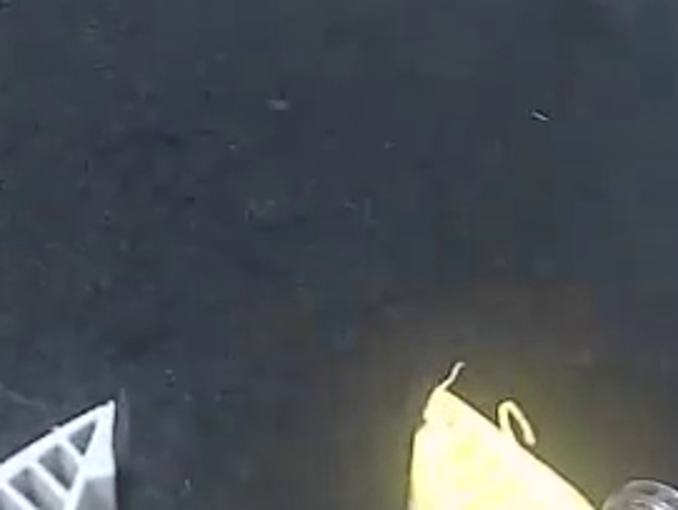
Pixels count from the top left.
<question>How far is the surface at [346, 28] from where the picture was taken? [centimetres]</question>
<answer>Roughly 30.0 cm from the viewpoint.</answer>
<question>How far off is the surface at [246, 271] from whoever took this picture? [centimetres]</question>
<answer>24.4 cm from the camera.</answer>
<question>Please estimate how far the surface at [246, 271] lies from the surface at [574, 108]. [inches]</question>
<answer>Just about 4.0 in.</answer>
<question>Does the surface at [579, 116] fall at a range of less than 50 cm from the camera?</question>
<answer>Yep</answer>
